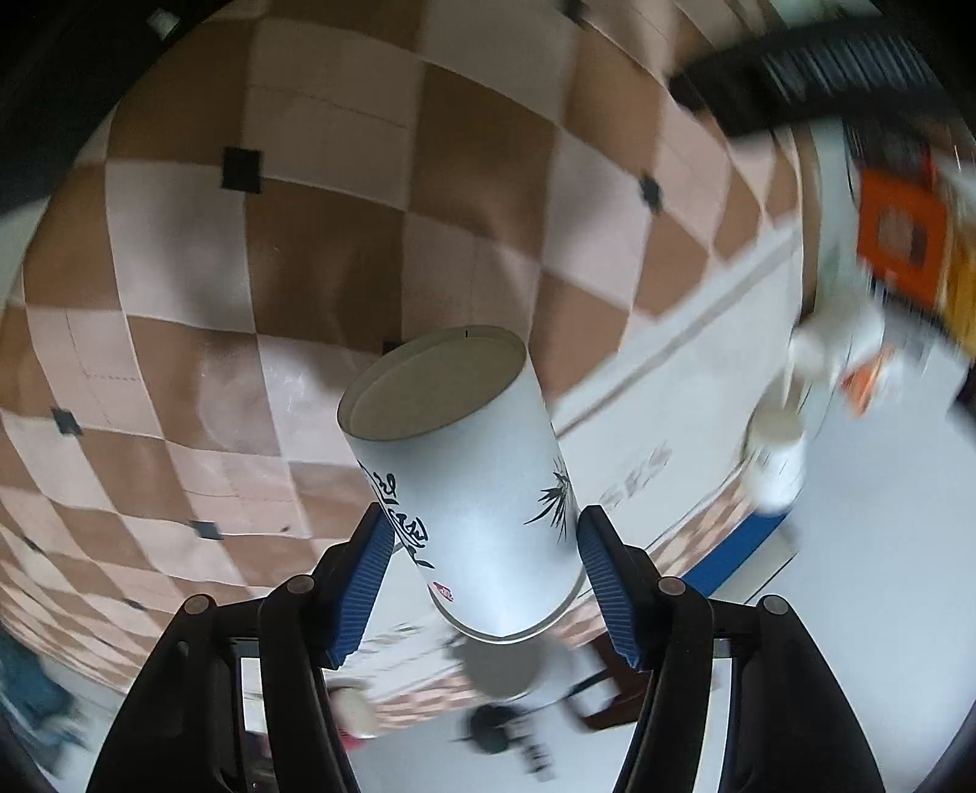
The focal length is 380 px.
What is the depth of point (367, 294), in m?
0.110
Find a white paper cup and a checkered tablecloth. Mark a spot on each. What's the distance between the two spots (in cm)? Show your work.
White paper cup: at (470, 488), depth: about 8.1 cm
Checkered tablecloth: at (304, 257), depth: about 9.7 cm
Difference in the image plane: about 8.1 cm
Depth difference = 9.7 - 8.1 = 1.6 cm
Distance = sqrt(difference in the image plane^2 + depth difference^2) = sqrt(8.1^2 + 1.6^2) = 8.3 cm
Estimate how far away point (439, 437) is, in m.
0.076
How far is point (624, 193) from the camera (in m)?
0.121
